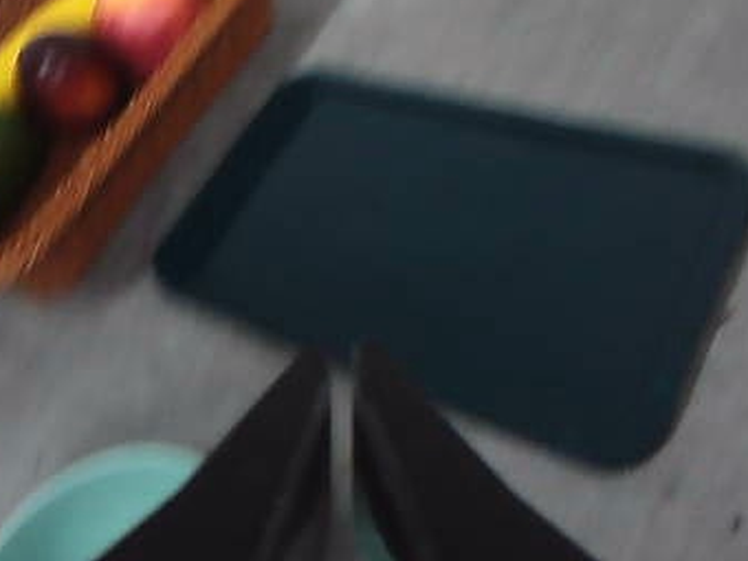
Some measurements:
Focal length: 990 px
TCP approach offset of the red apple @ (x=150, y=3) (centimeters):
42.8
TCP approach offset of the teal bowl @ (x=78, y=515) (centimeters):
20.4
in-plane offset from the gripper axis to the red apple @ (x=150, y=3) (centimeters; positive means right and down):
-10.2, 5.5
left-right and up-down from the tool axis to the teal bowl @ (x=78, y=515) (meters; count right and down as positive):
-0.101, 0.206
